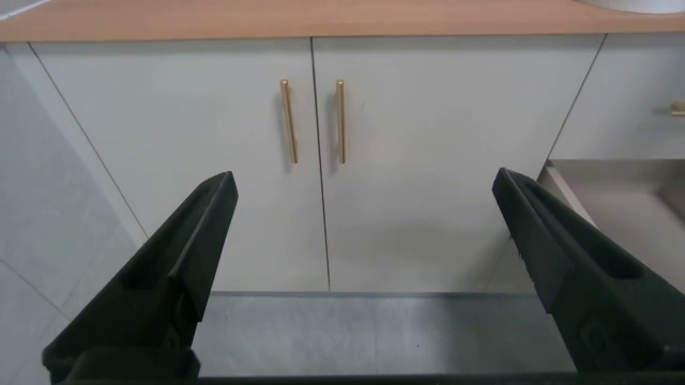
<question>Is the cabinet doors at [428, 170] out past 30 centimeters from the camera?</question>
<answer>Yes.</answer>
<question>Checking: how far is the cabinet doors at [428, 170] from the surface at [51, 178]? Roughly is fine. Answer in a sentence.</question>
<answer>It's about 64 centimeters.</answer>
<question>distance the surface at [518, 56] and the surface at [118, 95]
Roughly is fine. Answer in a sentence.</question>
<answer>That's roughly 59 centimeters.</answer>
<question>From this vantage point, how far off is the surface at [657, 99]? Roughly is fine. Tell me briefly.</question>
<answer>About 52 centimeters from the camera.</answer>
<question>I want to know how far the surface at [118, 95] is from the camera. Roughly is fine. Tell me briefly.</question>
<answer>53 centimeters or so.</answer>
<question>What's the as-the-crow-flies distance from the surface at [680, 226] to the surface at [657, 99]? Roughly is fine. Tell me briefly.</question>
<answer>Around 35 centimeters, point to point.</answer>
